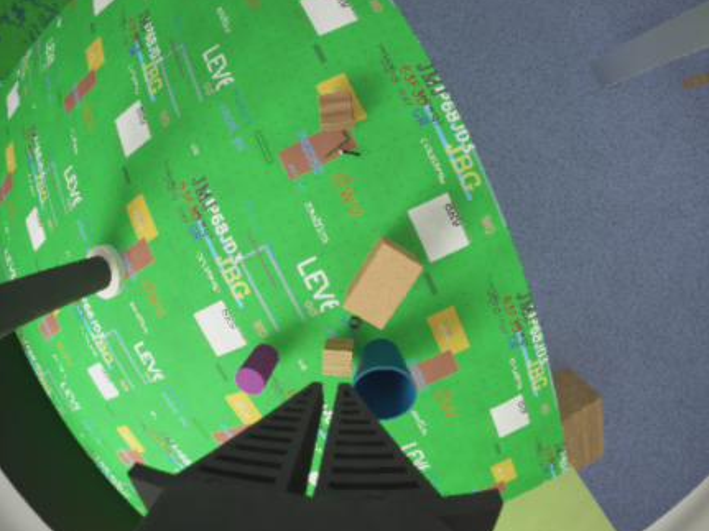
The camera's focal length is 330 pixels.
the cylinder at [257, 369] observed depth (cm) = 39.3
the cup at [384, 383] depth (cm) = 43.0
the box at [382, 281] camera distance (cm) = 34.8
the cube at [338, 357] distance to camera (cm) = 41.9
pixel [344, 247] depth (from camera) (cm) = 42.8
